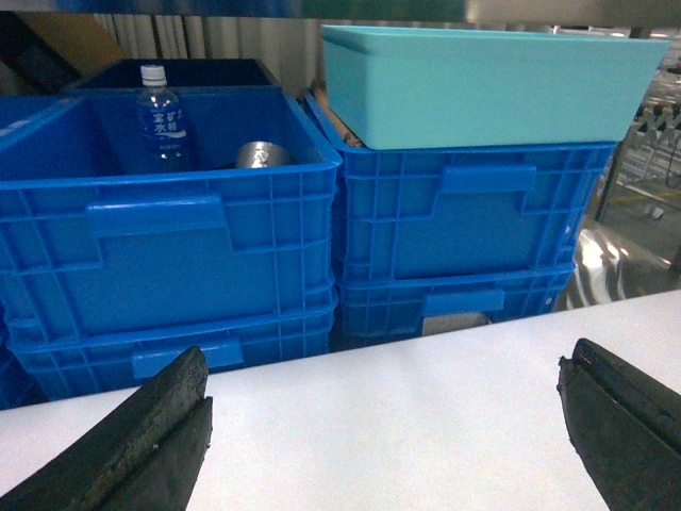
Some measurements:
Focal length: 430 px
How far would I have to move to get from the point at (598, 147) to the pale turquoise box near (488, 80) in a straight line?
around 16.1 cm
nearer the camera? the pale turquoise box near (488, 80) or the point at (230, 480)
the point at (230, 480)
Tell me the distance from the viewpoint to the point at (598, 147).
around 46.9 cm
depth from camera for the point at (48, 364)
around 40.8 cm
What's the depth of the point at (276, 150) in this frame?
around 56.3 cm
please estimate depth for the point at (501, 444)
around 37.5 cm
